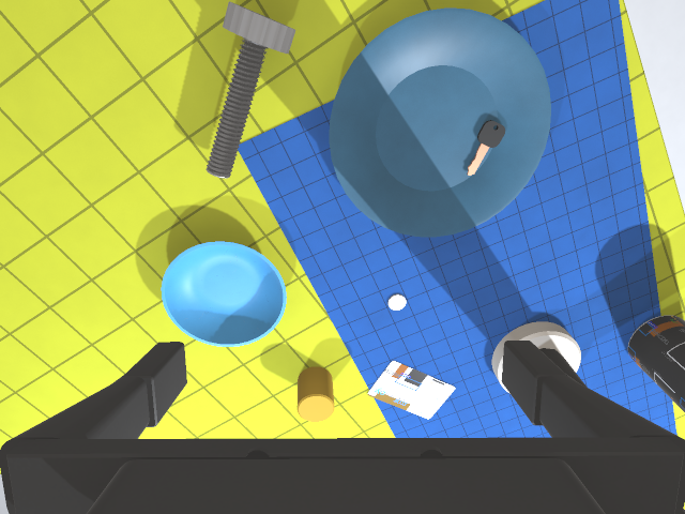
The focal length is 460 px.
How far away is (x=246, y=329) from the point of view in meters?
0.447

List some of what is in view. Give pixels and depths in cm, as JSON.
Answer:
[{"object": "cylinder", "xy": [315, 394], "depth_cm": 45.4}, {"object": "bowl", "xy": [224, 293], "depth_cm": 44.1}, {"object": "coin", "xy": [396, 302], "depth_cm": 46.1}, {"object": "key", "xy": [486, 141], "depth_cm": 38.7}, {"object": "plate", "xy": [437, 120], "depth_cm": 38.2}, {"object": "card", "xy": [410, 390], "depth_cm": 51.5}]

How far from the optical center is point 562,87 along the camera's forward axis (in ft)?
1.251

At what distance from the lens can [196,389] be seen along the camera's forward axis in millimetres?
494

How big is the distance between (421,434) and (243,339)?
0.252 meters

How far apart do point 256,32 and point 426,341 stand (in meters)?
0.332

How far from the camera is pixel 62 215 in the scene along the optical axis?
1.311 ft

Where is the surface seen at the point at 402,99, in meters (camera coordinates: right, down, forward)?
(0.049, -0.127, 0.372)

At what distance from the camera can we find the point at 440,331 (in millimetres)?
483

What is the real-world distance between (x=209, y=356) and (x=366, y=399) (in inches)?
7.06

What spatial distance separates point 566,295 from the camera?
47.4 centimetres

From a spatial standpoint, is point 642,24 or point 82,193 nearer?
point 82,193

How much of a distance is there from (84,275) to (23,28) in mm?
204

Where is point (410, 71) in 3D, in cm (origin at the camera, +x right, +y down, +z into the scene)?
(5.3, -14.5, 36.2)

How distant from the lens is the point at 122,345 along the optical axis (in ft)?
1.519

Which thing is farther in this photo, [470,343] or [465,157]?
[470,343]

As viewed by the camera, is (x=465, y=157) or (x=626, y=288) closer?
(x=465, y=157)

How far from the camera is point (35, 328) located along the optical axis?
44.7cm
